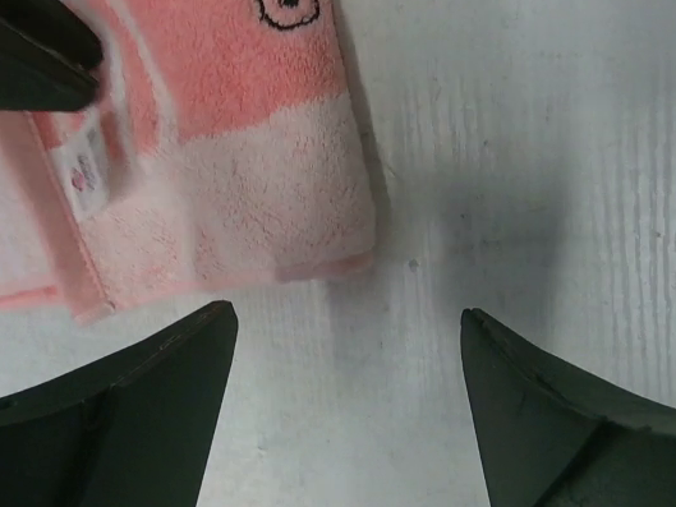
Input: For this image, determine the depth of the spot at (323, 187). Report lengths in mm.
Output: Somewhere near 177 millimeters.
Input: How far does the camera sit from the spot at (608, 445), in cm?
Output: Roughly 5.9 centimeters from the viewpoint.
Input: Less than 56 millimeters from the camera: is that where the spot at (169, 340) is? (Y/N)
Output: N.
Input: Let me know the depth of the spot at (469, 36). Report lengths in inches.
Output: Approximately 6.2 inches.
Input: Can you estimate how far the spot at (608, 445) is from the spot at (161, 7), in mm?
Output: Around 192 millimeters.
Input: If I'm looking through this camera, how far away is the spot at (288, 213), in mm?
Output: It's 184 millimeters away.
